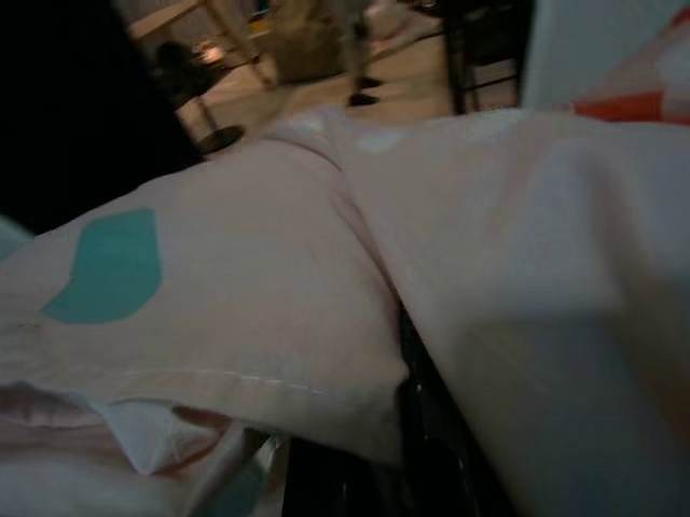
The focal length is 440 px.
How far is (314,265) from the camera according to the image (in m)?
0.087

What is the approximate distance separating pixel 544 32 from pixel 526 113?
1.409ft

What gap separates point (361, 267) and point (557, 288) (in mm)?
35

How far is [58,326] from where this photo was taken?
0.309 ft

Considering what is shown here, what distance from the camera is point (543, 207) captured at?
75mm

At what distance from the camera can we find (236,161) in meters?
0.137

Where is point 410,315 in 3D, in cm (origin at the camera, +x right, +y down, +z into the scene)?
(1.0, 0.9, 7.2)

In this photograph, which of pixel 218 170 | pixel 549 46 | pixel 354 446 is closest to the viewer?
pixel 354 446

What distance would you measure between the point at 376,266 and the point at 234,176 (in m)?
0.061

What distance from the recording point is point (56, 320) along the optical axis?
96mm

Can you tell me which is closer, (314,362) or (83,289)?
(314,362)

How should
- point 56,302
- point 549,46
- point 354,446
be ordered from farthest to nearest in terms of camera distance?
1. point 549,46
2. point 56,302
3. point 354,446

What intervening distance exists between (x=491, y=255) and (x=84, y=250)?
0.332 feet

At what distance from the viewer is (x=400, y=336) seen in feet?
0.241

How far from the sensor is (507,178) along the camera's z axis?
8.4 cm

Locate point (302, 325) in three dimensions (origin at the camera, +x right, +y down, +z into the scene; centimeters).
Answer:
(-0.7, 1.1, 7.4)

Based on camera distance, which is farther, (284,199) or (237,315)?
(284,199)

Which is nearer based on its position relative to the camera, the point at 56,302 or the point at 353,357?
the point at 353,357

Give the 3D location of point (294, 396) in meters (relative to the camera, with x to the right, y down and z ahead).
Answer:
(-0.008, 0.020, 0.064)

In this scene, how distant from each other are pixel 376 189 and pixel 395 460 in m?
0.058

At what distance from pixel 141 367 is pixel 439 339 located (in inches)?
2.01

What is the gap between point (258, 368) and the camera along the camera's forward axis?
0.224 feet

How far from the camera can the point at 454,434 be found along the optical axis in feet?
0.203
